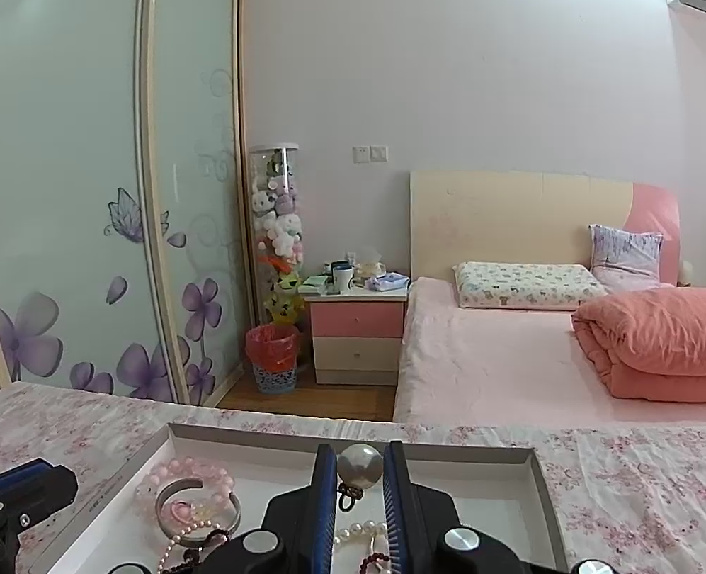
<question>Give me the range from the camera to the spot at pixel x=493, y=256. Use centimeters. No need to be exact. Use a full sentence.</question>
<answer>The spot at pixel x=493, y=256 has a depth from the camera of 209 centimeters.</answer>
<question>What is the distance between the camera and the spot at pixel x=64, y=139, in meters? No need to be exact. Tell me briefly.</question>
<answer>The depth of the spot at pixel x=64, y=139 is 1.05 meters.</answer>
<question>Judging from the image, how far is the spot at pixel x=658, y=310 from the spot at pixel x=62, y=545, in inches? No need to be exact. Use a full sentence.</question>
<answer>A string stretched from the spot at pixel x=658, y=310 to the spot at pixel x=62, y=545 would measure 52 inches.</answer>
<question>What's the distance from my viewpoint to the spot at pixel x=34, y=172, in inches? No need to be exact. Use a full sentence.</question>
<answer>The camera sees the spot at pixel x=34, y=172 at a depth of 37 inches.</answer>
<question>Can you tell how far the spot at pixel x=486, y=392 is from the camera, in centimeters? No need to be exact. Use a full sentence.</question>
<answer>From where the picture was taken, the spot at pixel x=486, y=392 is about 108 centimeters away.</answer>
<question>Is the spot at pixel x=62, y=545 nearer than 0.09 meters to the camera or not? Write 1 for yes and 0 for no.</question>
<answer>0</answer>
